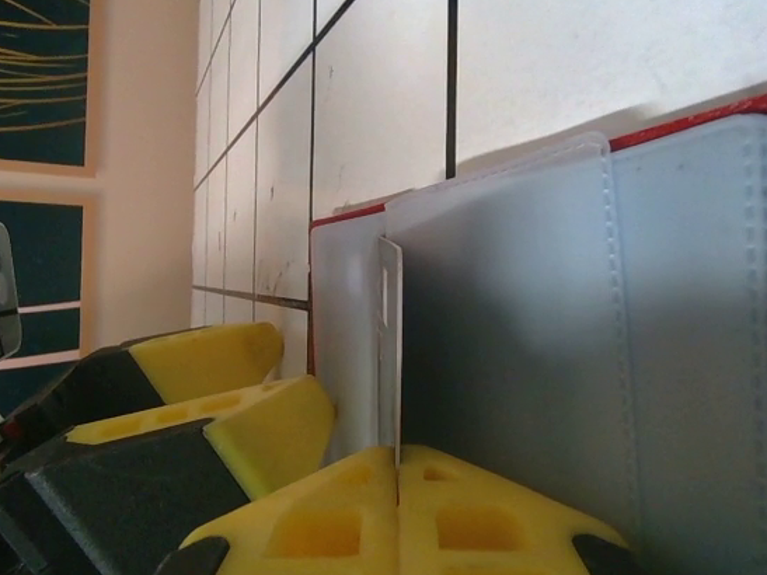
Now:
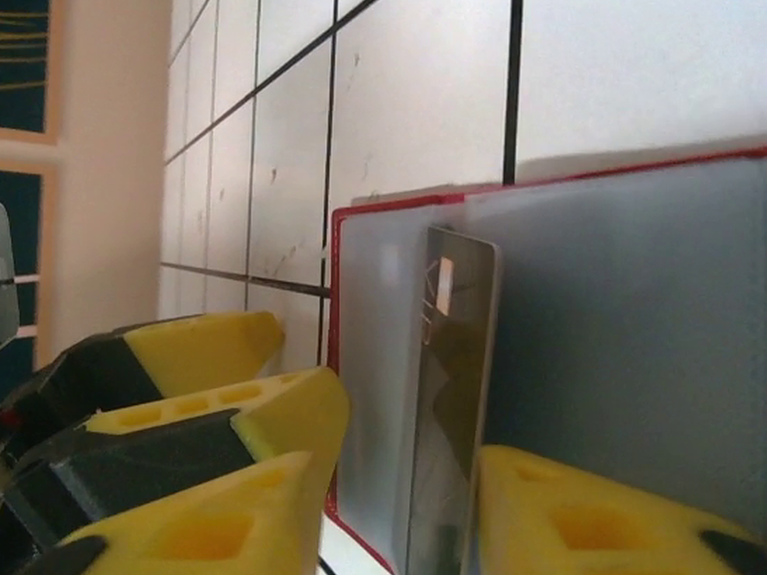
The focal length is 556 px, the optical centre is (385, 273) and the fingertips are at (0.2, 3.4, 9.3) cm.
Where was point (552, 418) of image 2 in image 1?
[479, 423]
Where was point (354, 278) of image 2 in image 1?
[324, 289]
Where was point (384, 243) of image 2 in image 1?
[349, 253]
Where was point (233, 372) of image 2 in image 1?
[233, 382]
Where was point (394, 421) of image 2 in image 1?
[365, 427]
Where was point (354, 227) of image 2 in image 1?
[321, 239]
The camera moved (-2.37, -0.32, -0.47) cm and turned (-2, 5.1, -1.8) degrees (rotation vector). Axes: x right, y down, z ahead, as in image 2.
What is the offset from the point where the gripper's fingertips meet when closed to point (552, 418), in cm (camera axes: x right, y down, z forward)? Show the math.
Match in image 1: (479, 423)
Lens distortion: small
Corrected for the turn = (479, 423) rotated by (2, -5.1, 1.8) degrees = (424, 403)
Disparity in x = 424 - 552 = -128 px
Pixels from centre = 424 - 385 = 39 px
Depth = (focal length * move right - pixels from centre * move ahead) / disparity = (556 * (-2.37) - 39 * (-0.47)) / (-128) = (-1317.72 - (-18.33)) / (-128) = -1299.39 / (-128) = 10.2 cm
Right of the camera = (x - centre x) * depth / focal length = (552 - 385) * 10.2 / 556 = 3.1 cm
Down from the camera = (y - centre y) * depth / focal length = (418 - 273) * 10.2 / 556 = 2.7 cm
Offset = (right, down, depth) - fingertips = (3.1, 2.7, 10.2) - (0.2, 3.4, 9.3) = (2.9, -0.7, 0.9) cm
Is that point where the fingertips would close? maybe
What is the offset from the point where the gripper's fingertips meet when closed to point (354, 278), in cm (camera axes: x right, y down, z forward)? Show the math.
Match in image 1: (324, 289)
Lens distortion: small
Corrected for the turn = (324, 289) rotated by (2, -5.1, 1.8) degrees = (273, 267)
Disparity in x = 273 - 354 = -81 px
Pixels from centre = 273 - 385 = -112 px
Depth = (focal length * move right - pixels from centre * move ahead) / disparity = (556 * (-2.37) - (-112) * (-0.47)) / (-81) = (-1317.72 - 52.64) / (-81) = -1370.36 / (-81) = 16.9 cm
Right of the camera = (x - centre x) * depth / focal length = (354 - 385) * 16.9 / 556 = -0.9 cm
Down from the camera = (y - centre y) * depth / focal length = (278 - 273) * 16.9 / 556 = 0.2 cm
Offset = (right, down, depth) - fingertips = (-0.9, 0.2, 16.9) - (0.2, 3.4, 9.3) = (-1.1, -3.2, 7.6) cm
Is that point where the fingertips would close? no
